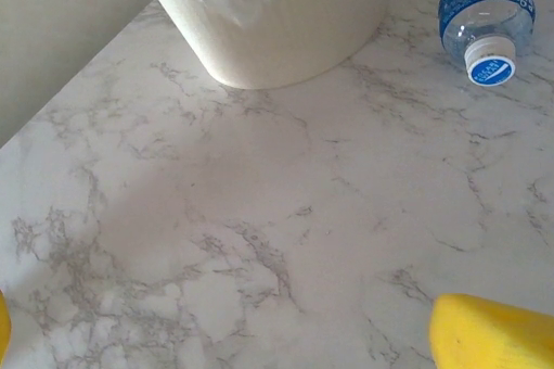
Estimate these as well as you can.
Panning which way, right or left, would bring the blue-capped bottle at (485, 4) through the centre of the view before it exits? right
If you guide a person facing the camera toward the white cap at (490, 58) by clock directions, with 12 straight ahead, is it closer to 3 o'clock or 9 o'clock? 9 o'clock
